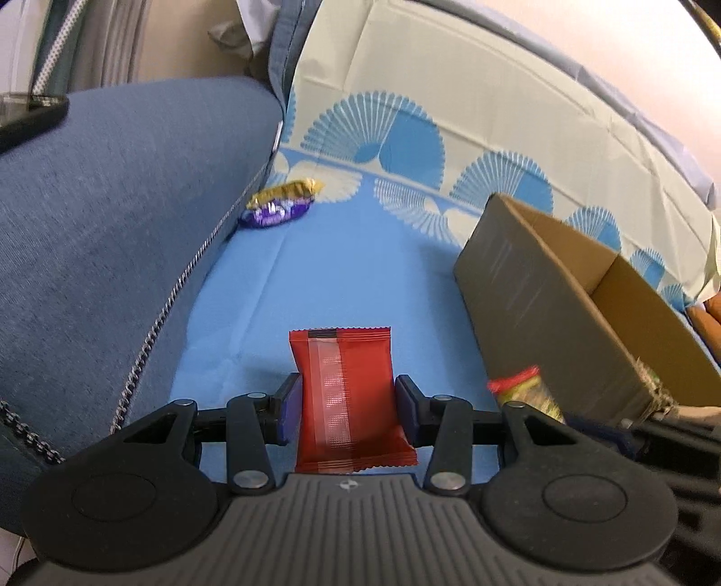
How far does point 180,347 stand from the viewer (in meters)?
0.23

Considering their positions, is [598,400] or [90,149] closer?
[90,149]

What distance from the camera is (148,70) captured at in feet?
1.99

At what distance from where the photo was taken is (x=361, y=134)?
566 millimetres

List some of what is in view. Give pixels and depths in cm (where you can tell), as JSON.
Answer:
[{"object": "fan-patterned cloth", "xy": [451, 117], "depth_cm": 56.1}, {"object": "blue sheet", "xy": [361, 280], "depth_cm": 38.0}, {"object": "peanut bar", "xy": [525, 390]}, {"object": "red snack packet", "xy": [349, 397], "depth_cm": 15.3}, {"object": "purple packet", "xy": [275, 214], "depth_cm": 41.1}]

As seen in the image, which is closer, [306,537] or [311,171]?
[306,537]

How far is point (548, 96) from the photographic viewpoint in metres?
0.54

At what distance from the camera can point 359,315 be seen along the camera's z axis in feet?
1.08

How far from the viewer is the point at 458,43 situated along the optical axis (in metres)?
0.49

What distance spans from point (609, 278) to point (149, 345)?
2.033 ft

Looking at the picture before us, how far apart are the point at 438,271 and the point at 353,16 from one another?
50.7 cm

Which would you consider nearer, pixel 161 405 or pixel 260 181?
pixel 161 405

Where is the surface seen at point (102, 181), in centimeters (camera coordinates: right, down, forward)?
(-12.3, -5.9, 12.4)

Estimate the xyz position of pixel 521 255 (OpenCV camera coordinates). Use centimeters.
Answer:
(17.0, -4.6, 30.2)

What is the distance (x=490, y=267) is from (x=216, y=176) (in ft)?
0.99

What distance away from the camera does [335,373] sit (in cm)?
16.1

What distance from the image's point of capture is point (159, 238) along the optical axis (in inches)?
7.11

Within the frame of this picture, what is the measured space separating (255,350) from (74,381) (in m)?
0.16
